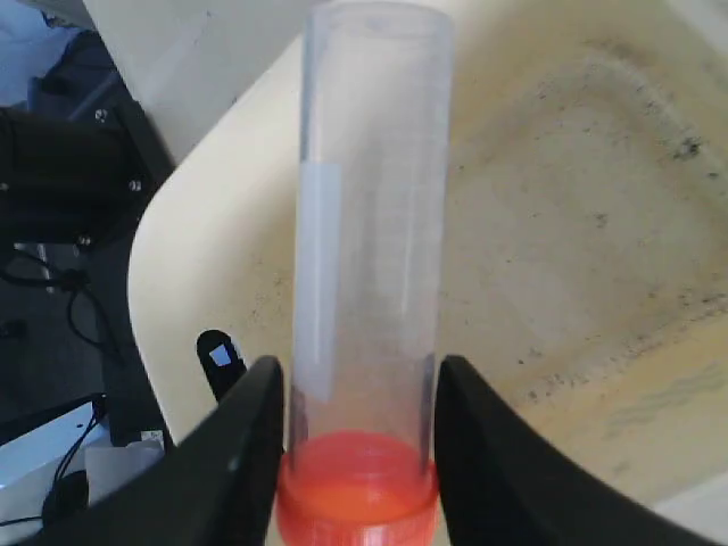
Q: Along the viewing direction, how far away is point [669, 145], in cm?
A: about 26.6 centimeters
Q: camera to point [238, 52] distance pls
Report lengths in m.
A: about 0.410 meters
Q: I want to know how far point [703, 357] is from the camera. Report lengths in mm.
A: about 242 millimeters
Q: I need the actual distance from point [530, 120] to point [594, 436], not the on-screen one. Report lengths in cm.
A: about 16.2 centimeters
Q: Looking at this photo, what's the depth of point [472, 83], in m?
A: about 0.285 meters
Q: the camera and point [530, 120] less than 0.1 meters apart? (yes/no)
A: no
